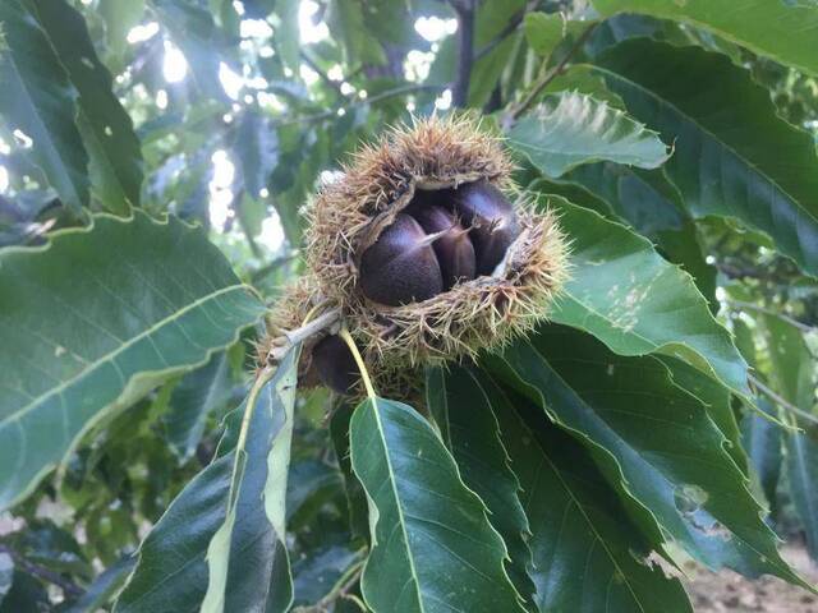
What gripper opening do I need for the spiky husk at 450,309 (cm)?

~8.0 centimetres

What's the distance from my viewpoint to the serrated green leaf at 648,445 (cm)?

~36.9 centimetres

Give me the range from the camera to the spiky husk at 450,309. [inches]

~13.6 inches

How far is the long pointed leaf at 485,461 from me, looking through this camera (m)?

~0.364 metres

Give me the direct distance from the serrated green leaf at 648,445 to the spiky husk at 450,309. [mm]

~79 millimetres

